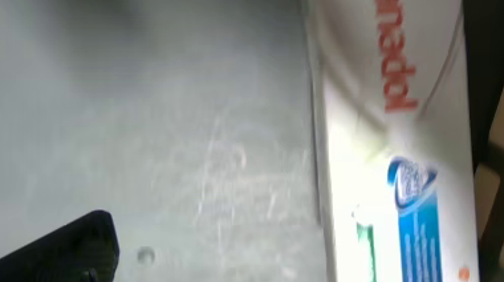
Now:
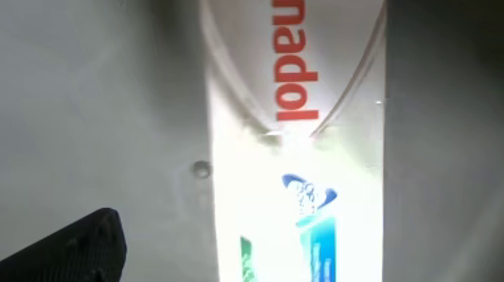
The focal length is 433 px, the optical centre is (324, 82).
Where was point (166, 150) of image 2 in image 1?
hidden
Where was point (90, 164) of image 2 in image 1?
hidden
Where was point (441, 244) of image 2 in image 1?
hidden
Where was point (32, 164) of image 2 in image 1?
out of view
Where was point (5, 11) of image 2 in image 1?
out of view
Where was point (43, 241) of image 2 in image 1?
on the gripper
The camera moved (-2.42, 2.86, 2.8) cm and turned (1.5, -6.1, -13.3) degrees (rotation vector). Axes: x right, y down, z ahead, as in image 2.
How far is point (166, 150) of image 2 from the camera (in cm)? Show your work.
Same point in image 1: hidden, so can't triangulate
Depth by eye ≈ 14.4 cm
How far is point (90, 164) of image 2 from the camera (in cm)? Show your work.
Same point in image 1: hidden, so can't triangulate
Depth by eye ≈ 14.4 cm
